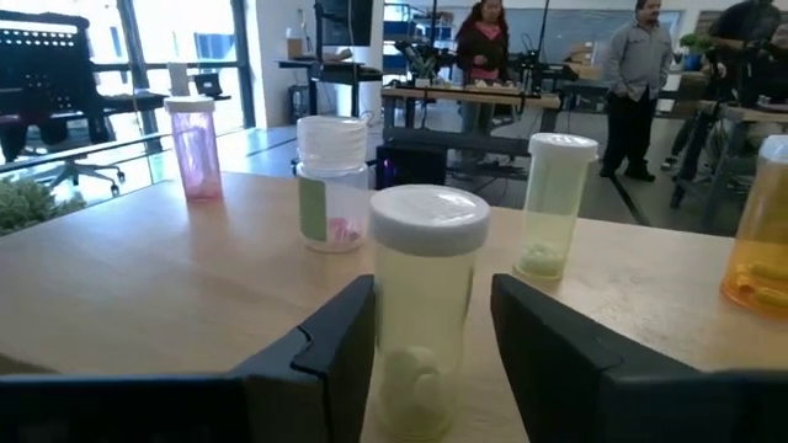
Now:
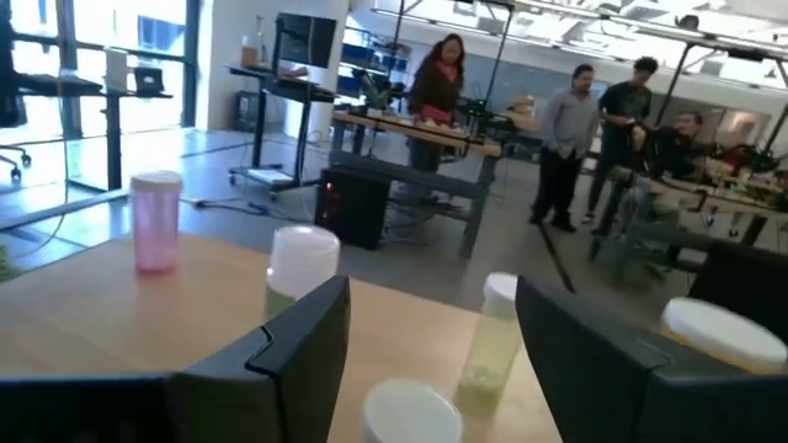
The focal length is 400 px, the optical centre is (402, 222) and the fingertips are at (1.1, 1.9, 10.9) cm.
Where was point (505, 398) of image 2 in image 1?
[568, 275]
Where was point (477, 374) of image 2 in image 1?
[533, 250]
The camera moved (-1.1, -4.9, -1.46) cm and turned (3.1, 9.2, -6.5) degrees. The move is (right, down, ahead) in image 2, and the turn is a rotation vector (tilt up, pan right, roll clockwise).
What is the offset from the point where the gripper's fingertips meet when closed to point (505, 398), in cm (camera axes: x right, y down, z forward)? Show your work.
In image 1: (568, 275)
Lens distortion: small
Corrected for the turn = (568, 275) rotated by (-3.1, -9.2, 6.5) degrees = (490, 308)
Parallax in y = 308 − 398 = -90 px
Pixels from centre = 308 − 222 = 86 px
Depth = (focal length × move down − pixels from centre × move ahead) ÷ parallax = (400 × (-4.9) − 86 × (-1.46)) ÷ (-90) = (-1960 − (-125.56)) ÷ (-90) = -1834.44 ÷ (-90) = 20.4 cm
Right of the camera = (x − centre x) × depth ÷ focal length = (505 − 402) × 20.4 ÷ 400 = 5.3 cm
Down from the camera = (y − centre y) × depth ÷ focal length = (398 − 222) × 20.4 ÷ 400 = 9.0 cm
Offset = (right, down, depth) − fingertips = (5.3, 9.0, 20.4) − (1.1, 1.9, 10.9) = (4.2, 7.1, 9.5) cm
Between the fingers? no
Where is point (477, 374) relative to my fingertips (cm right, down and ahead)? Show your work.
In image 1: (533, 250)
Lens distortion: small
Corrected for the turn = (533, 250) rotated by (-3.1, -9.2, 6.5) degrees = (461, 281)
Parallax in y = 281 − 374 = -93 px
Pixels from centre = 281 − 222 = 59 px
Depth = (focal length × move down − pixels from centre × move ahead) ÷ parallax = (400 × (-4.9) − 59 × (-1.46)) ÷ (-93) = (-1960 − (-86.14)) ÷ (-93) = -1873.86 ÷ (-93) = 20.1 cm
Right of the camera = (x − centre x) × depth ÷ focal length = (477 − 402) × 20.1 ÷ 400 = 3.8 cm
Down from the camera = (y − centre y) × depth ÷ focal length = (374 − 222) × 20.1 ÷ 400 = 7.6 cm
Offset = (right, down, depth) − fingertips = (3.8, 7.6, 20.1) − (1.1, 1.9, 10.9) = (2.7, 5.7, 9.2) cm
Between the fingers? no
